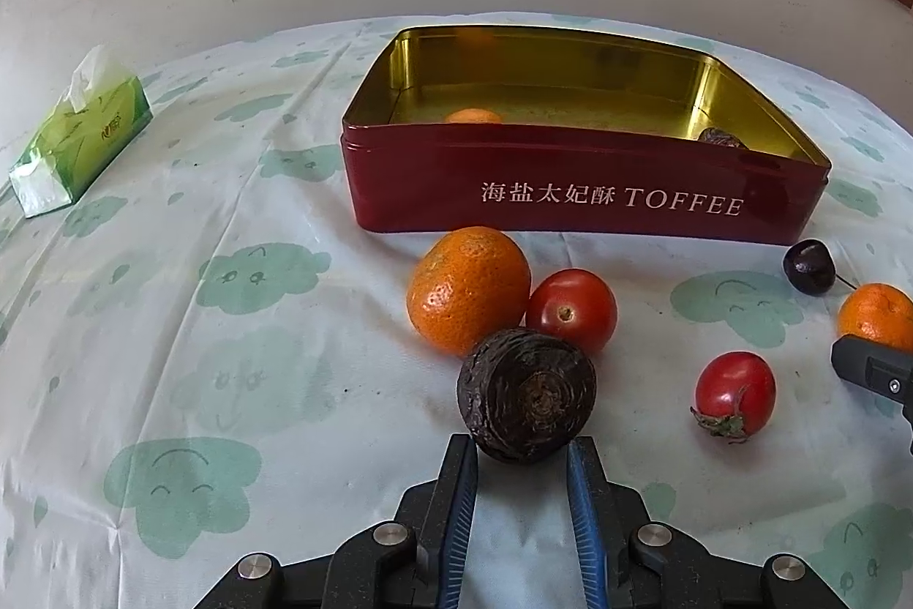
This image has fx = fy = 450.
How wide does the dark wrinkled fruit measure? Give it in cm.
Around 3.8 cm across.
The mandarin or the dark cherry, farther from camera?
The dark cherry, it's more distant.
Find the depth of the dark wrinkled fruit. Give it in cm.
Its depth is about 11.7 cm.
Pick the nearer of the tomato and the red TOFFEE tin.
Closer: the tomato
